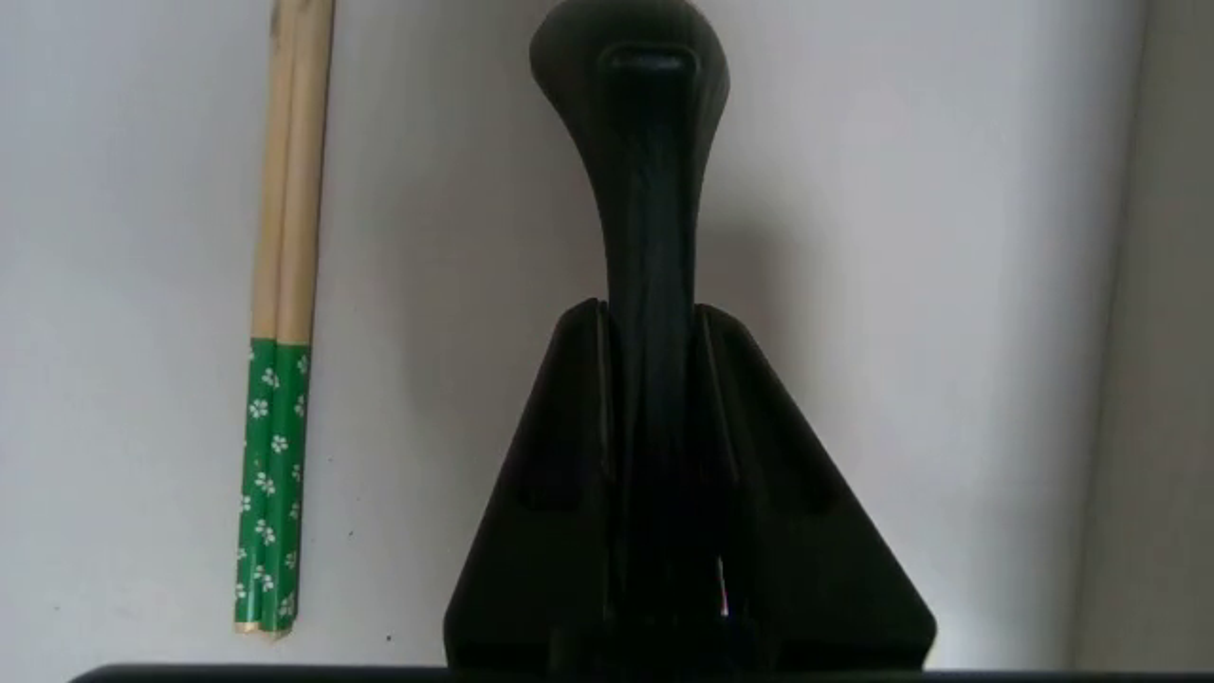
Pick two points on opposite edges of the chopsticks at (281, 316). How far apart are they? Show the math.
True size ≈ 1.5 cm
Opposite edges: (252, 315), (313, 319)
Size in pixels = sqrt((313 - 252)^2 + (319 - 315)^2) = 61 px
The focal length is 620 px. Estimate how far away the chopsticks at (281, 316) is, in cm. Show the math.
Depth = focal length * true size / size in pixels = 620 * 1.5 / 61 = 15.2 cm
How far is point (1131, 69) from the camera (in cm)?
15.8
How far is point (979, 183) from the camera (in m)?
0.165
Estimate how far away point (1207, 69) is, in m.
0.141
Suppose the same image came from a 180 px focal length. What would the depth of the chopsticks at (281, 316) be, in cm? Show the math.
Depth = focal length * true size / size in pixels = 180 * 1.5 / 61 = 4.4 cm
